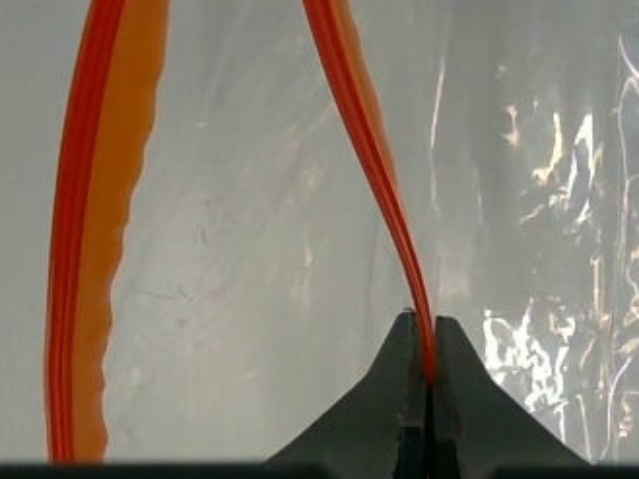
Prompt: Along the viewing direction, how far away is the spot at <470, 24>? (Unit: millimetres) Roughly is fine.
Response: 244 mm

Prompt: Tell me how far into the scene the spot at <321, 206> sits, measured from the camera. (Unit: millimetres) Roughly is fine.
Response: 269 mm

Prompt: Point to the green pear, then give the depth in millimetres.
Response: no green pear in this image

